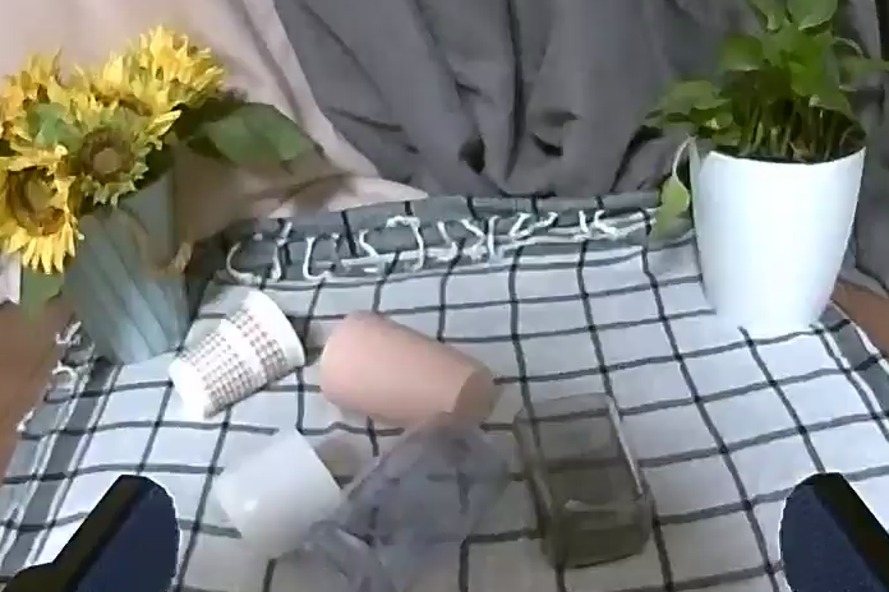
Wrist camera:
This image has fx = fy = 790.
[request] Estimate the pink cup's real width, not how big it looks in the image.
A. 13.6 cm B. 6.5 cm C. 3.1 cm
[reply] B
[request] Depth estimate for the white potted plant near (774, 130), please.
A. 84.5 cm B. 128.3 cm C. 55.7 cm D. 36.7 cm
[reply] C
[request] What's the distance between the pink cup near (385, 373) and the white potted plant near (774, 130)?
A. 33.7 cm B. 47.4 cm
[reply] A
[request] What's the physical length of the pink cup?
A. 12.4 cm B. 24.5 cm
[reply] A
